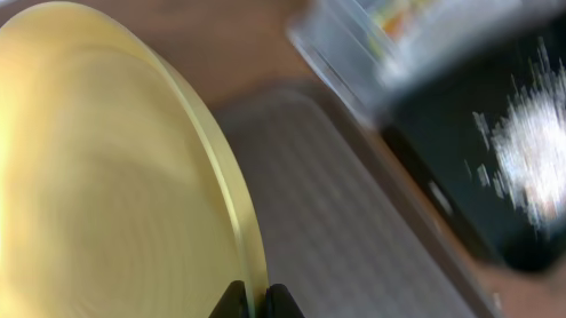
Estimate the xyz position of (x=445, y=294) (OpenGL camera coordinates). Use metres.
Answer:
(0.142, -0.119, -0.330)

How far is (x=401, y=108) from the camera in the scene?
14.55 inches

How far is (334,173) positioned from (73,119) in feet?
0.81

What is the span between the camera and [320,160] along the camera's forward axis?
0.36 m

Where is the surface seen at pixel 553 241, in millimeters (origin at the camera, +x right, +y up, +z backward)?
(248, -76, -351)

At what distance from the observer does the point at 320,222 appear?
0.34 metres

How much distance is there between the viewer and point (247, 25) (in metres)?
0.41

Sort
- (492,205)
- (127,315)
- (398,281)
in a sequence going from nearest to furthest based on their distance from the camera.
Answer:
1. (127,315)
2. (398,281)
3. (492,205)

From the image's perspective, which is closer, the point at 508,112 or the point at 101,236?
the point at 101,236

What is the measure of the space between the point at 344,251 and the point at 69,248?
23.0 centimetres

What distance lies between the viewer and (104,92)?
14.8 cm

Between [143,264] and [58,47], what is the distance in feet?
0.31

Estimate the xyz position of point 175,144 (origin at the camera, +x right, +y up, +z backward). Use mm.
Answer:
(-39, 5, -134)

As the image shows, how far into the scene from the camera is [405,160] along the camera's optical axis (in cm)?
35.8

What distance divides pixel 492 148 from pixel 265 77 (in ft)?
0.79

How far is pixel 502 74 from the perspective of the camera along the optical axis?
41.8cm

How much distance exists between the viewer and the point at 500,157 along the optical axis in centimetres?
38.2

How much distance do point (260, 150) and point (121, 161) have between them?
0.21m

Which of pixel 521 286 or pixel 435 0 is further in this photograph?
pixel 435 0

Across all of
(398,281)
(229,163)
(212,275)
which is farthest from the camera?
(398,281)

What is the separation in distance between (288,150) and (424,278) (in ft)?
0.55

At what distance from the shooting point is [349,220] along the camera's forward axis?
0.34m

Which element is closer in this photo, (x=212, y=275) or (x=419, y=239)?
(x=212, y=275)
